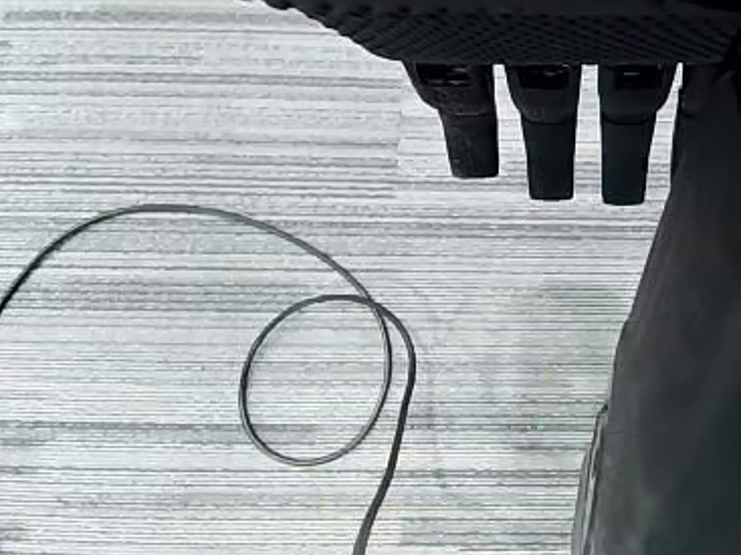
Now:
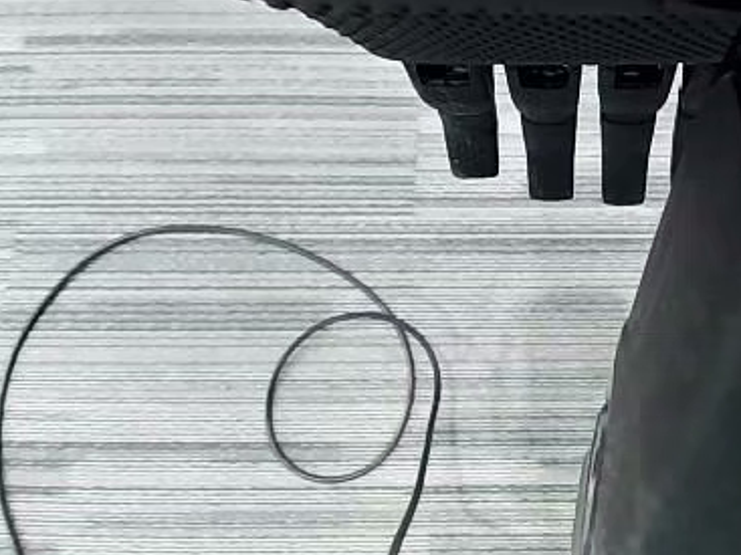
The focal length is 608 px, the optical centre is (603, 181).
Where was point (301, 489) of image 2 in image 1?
[275, 471]
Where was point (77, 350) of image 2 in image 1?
[50, 328]
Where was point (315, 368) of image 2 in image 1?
[292, 350]
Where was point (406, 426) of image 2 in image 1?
[382, 410]
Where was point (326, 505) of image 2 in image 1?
[299, 488]
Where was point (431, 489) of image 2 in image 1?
[405, 473]
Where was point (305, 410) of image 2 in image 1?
[280, 392]
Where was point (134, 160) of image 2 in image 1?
[111, 138]
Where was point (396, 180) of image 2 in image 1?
[378, 163]
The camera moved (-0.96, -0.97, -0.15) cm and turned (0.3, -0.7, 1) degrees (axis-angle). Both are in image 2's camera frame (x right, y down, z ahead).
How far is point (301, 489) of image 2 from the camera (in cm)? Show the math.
Same point in image 1: (275, 471)
Lens distortion: small
With the camera's turn undone = (275, 471) rotated by (-0.3, 0.7, -1) degrees = (289, 479)
Disparity in x = 289 - 301 = -12 px
Pixels from centre = 289 - 603 = -314 px
Depth = (focal length * move right - pixels from centre * move ahead) / disparity = (608 * (-0.96) - (-314) * (-0.15)) / (-12) = (-583.68 - 47.1) / (-12) = -630.78 / (-12) = 52.6 cm
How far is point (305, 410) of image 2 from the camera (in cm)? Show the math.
Same point in image 1: (280, 392)
Lens distortion: small
With the camera's turn undone = (280, 392) rotated by (-0.3, 0.7, -1) degrees = (293, 400)
Disparity in x = 293 - 305 = -12 px
Pixels from centre = 293 - 603 = -310 px
Depth = (focal length * move right - pixels from centre * move ahead) / disparity = (608 * (-0.96) - (-310) * (-0.15)) / (-12) = (-583.68 - 46.5) / (-12) = -630.18 / (-12) = 52.5 cm
